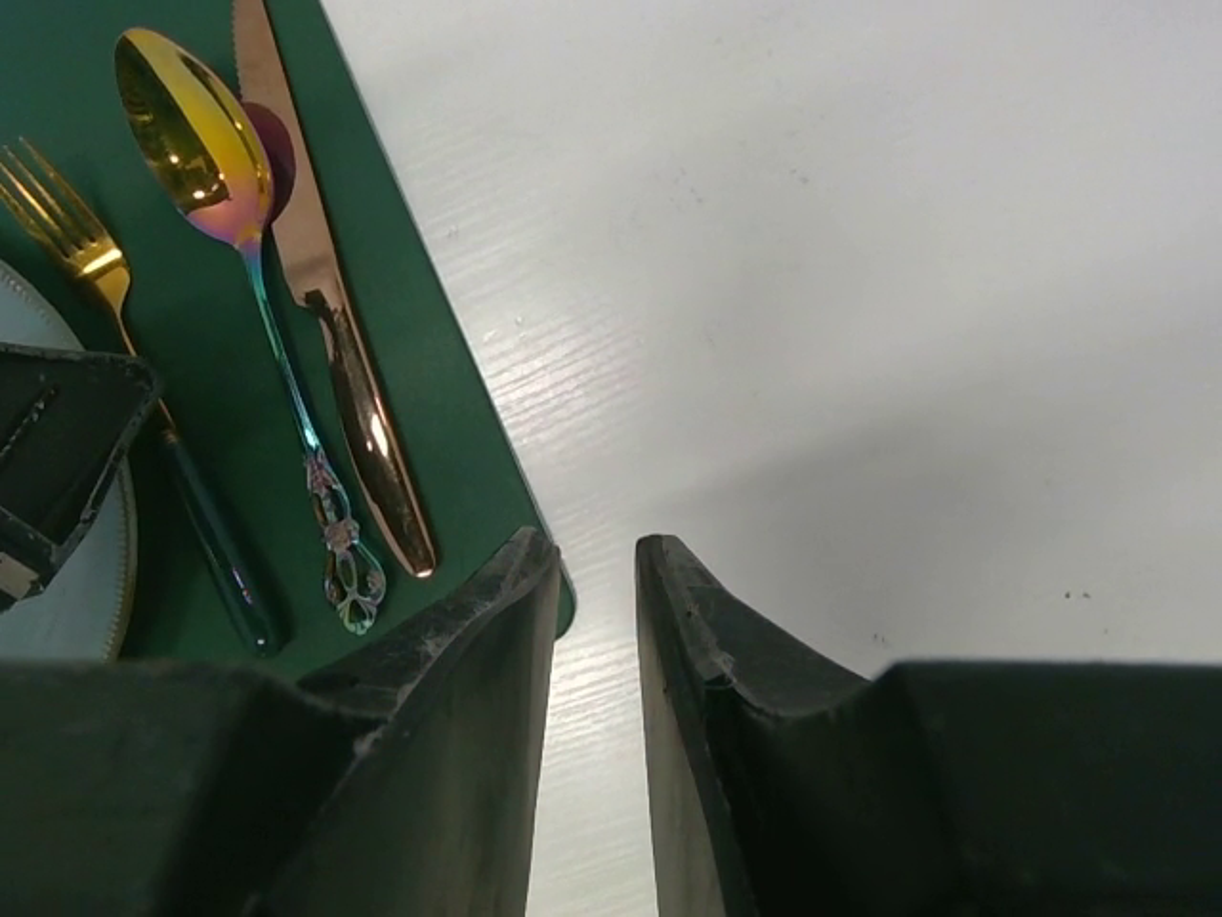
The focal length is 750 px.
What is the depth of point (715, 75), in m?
0.246
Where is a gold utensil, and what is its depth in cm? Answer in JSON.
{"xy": [52, 214], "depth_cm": 26.3}
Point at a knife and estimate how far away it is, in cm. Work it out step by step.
Position in the image: (298, 230)
Edges: (294, 299), (343, 284)
Size in pixels = sqrt((343 - 294)**2 + (299 - 284)**2) = 51 px
Real size ~ 1.8 cm
Depth = focal length * real size / size in pixels = 750 * 1.8 / 51 = 26.5 cm
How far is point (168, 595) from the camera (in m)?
0.267
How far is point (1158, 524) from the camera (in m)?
0.240
